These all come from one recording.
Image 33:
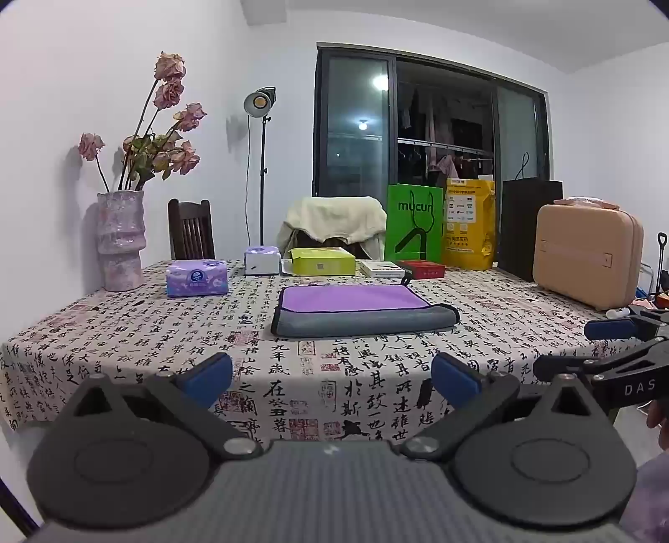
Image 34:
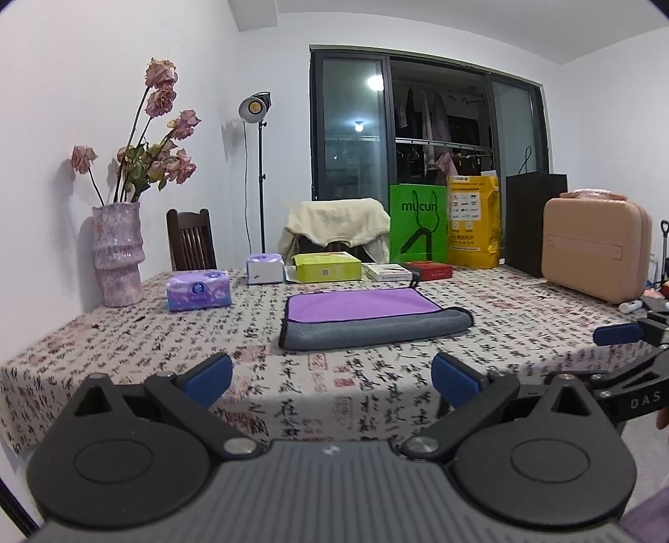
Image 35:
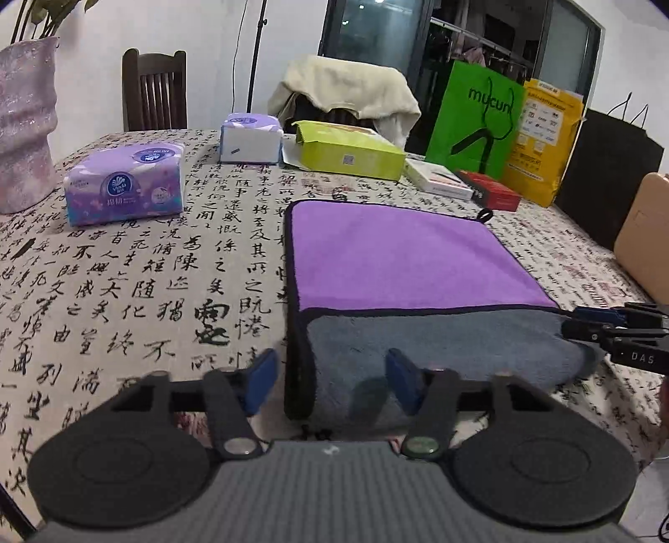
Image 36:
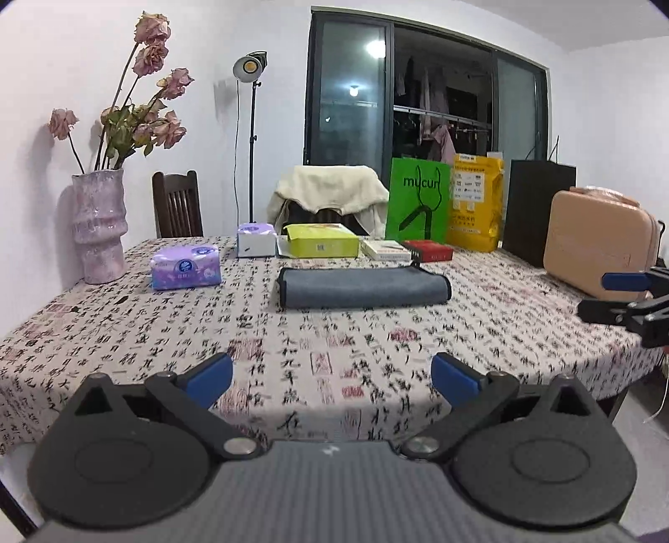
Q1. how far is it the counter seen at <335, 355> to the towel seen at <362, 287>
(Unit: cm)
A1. 16.8

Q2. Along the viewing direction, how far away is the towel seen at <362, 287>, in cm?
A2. 51.8

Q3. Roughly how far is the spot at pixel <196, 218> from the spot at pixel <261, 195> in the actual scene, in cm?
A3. 83.7

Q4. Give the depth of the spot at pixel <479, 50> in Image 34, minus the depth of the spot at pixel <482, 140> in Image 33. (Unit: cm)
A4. -132.7

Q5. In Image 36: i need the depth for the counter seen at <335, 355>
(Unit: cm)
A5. 37.7

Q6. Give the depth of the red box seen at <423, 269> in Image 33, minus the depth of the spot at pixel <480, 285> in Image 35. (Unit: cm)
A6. 55.8

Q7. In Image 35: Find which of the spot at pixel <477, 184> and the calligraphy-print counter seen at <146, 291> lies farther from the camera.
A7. spot at pixel <477, 184>

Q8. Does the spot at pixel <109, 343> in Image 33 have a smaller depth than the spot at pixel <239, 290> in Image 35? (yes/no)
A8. No

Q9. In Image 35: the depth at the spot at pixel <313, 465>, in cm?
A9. 5.3

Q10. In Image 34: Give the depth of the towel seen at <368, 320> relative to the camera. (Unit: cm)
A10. 49.3

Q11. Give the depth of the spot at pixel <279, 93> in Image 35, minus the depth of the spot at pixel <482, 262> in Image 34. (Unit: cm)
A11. 21.9

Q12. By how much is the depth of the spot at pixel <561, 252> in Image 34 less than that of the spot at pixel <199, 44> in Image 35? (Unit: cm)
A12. 36.8

